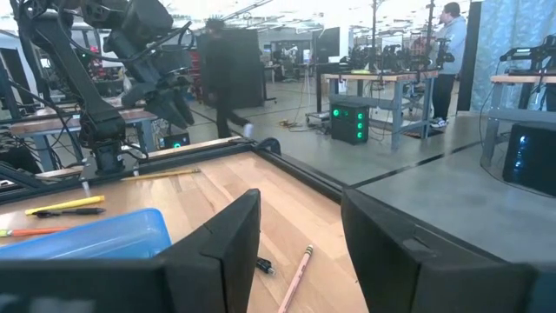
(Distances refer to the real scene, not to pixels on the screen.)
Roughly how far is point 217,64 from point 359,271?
4571 mm

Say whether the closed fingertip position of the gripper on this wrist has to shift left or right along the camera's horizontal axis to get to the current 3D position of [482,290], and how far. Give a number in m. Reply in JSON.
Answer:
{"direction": "right", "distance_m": 0.022}

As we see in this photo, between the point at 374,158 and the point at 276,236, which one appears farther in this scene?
the point at 374,158

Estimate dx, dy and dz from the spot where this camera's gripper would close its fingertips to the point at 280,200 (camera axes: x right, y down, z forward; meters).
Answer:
(0.000, 0.064, 0.426)

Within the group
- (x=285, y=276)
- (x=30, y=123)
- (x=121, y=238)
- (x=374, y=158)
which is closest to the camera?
(x=285, y=276)

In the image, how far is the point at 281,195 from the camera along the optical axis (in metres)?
0.555

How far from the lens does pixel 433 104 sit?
3.405 meters

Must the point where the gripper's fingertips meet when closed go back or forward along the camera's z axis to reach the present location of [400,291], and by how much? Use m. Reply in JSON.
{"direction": "back", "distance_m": 0.042}

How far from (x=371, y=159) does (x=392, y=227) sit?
2.903 metres

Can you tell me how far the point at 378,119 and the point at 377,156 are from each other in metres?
0.534

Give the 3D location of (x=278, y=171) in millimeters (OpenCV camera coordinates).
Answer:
(9, 36, 672)

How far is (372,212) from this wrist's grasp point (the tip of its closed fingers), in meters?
0.032

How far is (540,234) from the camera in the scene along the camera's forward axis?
159.8cm

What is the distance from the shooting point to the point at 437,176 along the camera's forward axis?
2397 millimetres

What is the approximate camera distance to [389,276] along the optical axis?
2.81 inches

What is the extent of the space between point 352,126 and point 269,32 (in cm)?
257.4

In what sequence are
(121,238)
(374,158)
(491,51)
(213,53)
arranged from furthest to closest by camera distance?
(213,53)
(491,51)
(374,158)
(121,238)

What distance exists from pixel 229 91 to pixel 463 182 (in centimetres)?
332.4

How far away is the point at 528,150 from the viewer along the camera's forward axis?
6.754 feet

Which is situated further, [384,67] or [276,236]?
[384,67]

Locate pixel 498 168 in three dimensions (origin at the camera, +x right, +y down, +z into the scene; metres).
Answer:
(1.961, 0.103, 2.453)

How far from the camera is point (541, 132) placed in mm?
1979

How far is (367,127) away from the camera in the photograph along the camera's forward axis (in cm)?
304.8

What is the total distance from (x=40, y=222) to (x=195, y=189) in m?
0.275

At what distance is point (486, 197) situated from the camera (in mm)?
2009

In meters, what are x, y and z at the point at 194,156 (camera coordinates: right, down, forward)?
(-0.215, 0.001, 0.756)

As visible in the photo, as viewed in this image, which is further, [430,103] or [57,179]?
[430,103]
